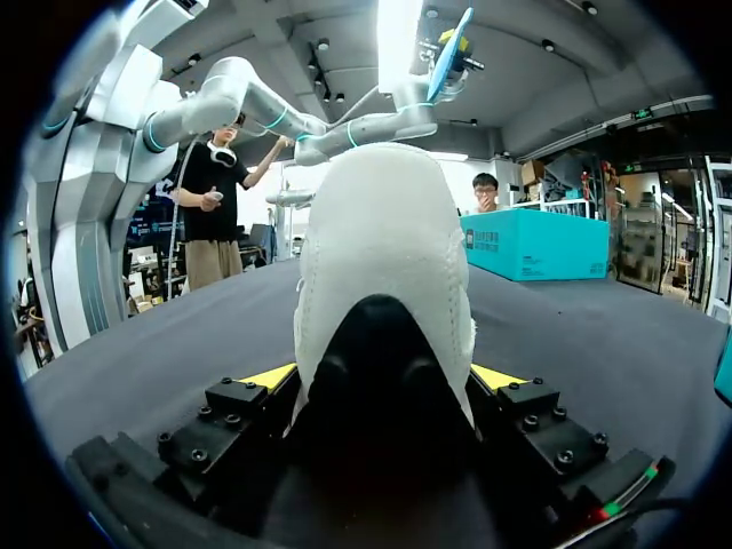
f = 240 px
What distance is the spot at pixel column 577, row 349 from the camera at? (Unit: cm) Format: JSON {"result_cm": 15.0}
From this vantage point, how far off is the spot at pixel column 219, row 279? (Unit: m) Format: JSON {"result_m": 1.119}
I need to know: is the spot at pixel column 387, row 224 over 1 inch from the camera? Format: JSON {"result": true}
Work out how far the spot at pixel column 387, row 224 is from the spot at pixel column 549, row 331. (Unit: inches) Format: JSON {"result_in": 8.2}
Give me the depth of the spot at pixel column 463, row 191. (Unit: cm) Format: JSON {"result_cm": 462.1}
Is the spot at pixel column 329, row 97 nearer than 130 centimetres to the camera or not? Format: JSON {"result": false}
